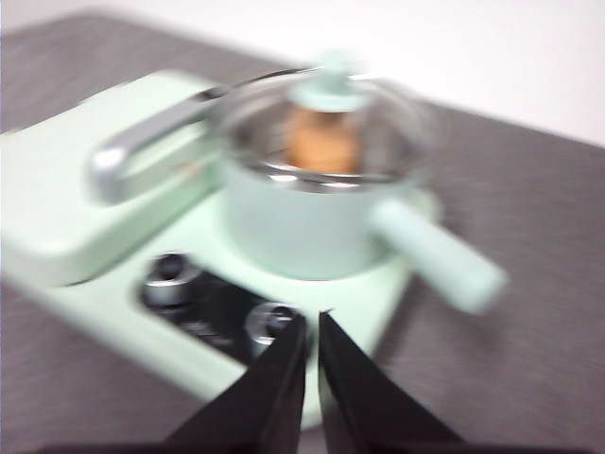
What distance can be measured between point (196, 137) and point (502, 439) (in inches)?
12.80

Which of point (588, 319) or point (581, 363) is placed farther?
point (588, 319)

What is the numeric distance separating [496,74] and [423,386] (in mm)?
498

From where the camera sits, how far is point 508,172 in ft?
1.78

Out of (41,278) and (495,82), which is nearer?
(41,278)

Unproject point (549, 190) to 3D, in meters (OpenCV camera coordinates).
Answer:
(0.290, -0.042, 0.518)

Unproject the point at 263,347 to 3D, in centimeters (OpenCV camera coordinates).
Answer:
(-2.7, 7.1, 24.9)

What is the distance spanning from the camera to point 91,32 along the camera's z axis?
2.671 ft

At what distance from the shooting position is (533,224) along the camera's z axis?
1.526ft

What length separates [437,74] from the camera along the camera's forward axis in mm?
664

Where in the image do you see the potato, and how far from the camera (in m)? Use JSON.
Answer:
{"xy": [321, 143], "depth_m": 0.304}

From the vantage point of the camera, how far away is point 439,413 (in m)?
0.30

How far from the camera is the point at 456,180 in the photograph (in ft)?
1.72

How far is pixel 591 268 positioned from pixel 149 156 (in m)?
0.42

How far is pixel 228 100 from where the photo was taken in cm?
32.1

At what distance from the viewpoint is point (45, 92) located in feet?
2.05

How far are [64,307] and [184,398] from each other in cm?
10.3

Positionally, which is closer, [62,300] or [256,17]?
[62,300]
